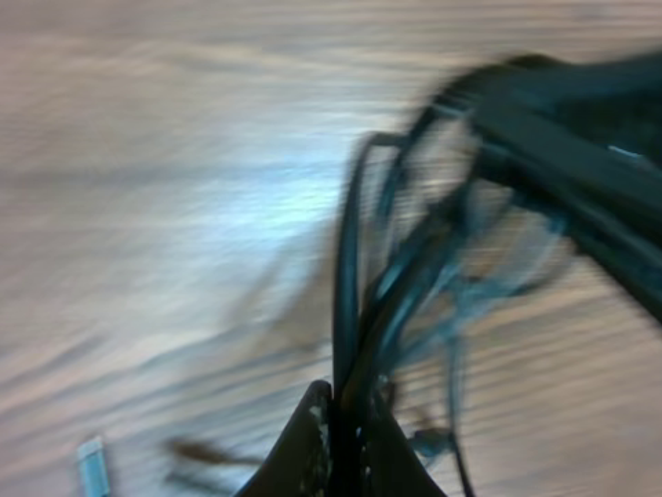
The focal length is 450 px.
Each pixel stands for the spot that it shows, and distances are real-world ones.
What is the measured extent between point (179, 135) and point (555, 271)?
0.249 meters

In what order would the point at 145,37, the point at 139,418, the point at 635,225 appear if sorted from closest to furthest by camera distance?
the point at 635,225, the point at 139,418, the point at 145,37

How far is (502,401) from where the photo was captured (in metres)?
0.274

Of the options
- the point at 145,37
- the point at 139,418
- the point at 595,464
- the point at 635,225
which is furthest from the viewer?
the point at 595,464

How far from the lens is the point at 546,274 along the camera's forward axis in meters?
0.288

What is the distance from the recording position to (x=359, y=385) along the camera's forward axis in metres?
0.090

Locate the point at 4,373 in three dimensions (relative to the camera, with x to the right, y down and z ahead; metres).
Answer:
(-0.164, 0.063, 0.232)

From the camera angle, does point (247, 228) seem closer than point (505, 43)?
Yes

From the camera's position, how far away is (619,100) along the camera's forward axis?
0.333ft

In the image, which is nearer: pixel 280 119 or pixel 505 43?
pixel 280 119

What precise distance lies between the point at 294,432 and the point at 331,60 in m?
0.254

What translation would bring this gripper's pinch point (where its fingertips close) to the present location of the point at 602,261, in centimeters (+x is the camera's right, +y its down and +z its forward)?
(6.0, -3.1, 0.7)

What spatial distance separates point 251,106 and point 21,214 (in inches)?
5.33

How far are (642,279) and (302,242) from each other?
0.189 m

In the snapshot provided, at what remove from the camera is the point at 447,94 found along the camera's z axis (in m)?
0.288

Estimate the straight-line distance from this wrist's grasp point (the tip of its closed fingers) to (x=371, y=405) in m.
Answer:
0.016

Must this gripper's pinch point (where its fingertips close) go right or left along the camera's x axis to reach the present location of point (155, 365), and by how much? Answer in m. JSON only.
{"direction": "left", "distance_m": 0.097}

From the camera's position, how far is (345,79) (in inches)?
10.96

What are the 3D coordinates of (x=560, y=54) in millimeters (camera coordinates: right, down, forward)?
(163, -137, 308)

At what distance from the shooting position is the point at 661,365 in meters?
0.296

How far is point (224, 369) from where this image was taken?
0.249 meters

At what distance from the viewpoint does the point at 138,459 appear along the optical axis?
0.237 m

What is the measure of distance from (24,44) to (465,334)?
300 millimetres

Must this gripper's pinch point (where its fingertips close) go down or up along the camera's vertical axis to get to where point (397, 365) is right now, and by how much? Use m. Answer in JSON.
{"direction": "down", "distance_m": 0.035}

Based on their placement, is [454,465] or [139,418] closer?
[139,418]

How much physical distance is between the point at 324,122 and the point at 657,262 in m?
0.214

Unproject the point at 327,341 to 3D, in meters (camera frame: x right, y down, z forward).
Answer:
(-0.002, 0.054, 0.260)
